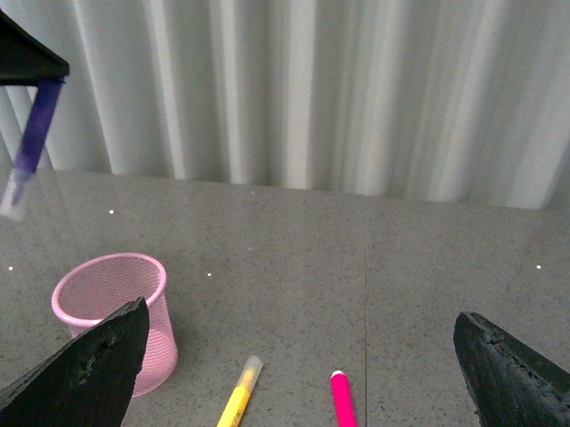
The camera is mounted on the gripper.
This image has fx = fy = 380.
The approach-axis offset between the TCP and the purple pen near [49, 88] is 18.1 centimetres.
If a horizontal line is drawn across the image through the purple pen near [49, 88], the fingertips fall below it.
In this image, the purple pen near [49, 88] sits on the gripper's left.
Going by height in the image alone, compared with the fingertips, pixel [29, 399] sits lower.
